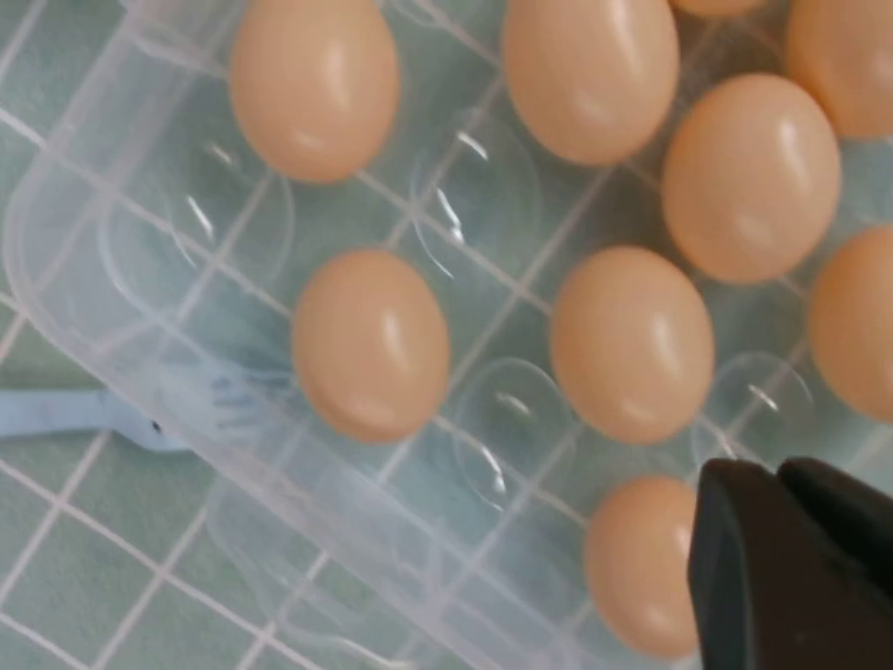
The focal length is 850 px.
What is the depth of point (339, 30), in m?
0.207
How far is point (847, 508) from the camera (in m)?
0.098
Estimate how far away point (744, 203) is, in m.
0.206
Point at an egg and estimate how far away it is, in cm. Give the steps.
Location: (314, 69)
Edge pixels: (230, 91), (399, 91)
Size in pixels = 399 - 230 = 169 px
Real size: about 4.2 cm
Distance = focal length * real size / size in pixels = 850 * 4.2 / 169 = 21.1 cm
